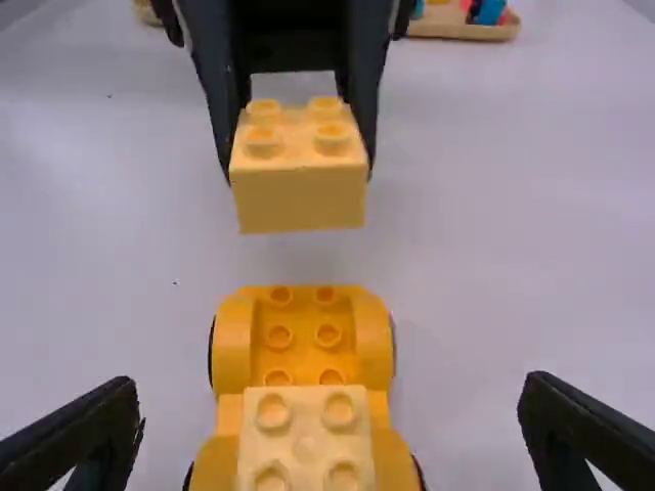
I wonder which is closer to the gripper fingertips, the held block at (x=299, y=195) or the pale yellow block at (x=305, y=436). The pale yellow block.
